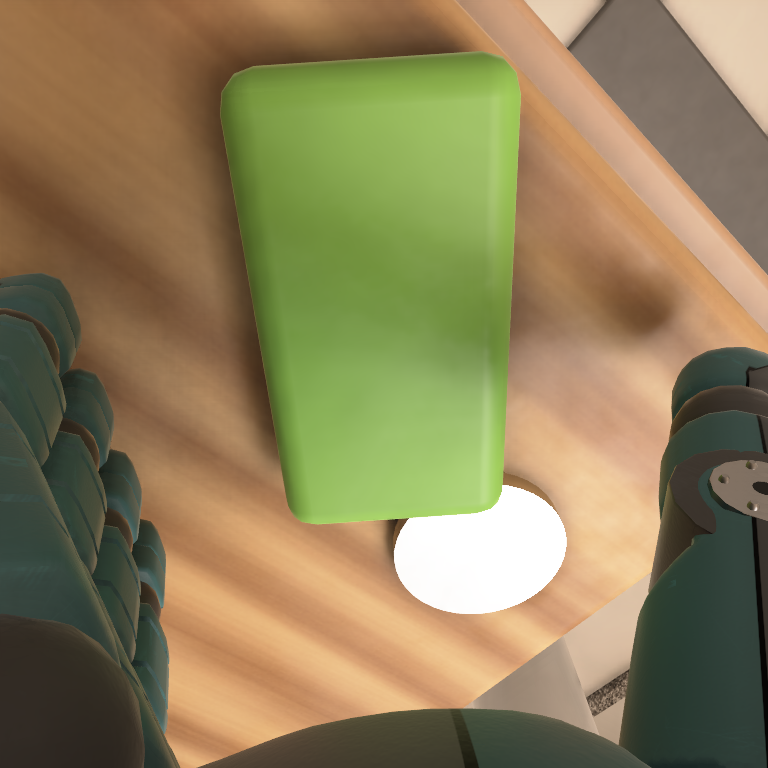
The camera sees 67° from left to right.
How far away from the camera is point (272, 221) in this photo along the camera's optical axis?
0.146 metres

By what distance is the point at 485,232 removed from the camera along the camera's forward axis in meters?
0.150

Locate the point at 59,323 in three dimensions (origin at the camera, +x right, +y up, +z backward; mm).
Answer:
(-78, 15, -140)

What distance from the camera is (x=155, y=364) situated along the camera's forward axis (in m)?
0.194

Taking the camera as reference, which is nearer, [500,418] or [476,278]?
[476,278]

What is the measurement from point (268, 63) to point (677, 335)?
153 mm

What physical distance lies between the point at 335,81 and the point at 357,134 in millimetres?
12

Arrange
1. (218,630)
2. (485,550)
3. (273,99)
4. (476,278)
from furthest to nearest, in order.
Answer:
(218,630) → (485,550) → (476,278) → (273,99)

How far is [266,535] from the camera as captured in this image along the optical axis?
0.756 feet

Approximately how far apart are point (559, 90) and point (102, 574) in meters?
0.200

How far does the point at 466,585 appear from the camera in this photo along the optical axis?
236mm

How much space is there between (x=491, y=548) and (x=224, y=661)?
136mm

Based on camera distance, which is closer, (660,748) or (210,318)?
(660,748)

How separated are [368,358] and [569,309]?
0.237ft

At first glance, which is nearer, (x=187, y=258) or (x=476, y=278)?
(x=476, y=278)

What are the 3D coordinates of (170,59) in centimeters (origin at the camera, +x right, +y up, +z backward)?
(-5.7, 8.6, -15.3)

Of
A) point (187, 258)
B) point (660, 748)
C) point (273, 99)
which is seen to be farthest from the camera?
point (187, 258)

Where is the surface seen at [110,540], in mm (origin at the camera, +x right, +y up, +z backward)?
(-68, -39, -143)

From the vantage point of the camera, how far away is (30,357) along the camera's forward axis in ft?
0.370

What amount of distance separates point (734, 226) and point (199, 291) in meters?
1.140

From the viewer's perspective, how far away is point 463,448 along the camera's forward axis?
181mm

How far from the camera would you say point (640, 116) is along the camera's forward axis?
95.9 centimetres

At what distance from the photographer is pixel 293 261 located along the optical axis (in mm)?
151
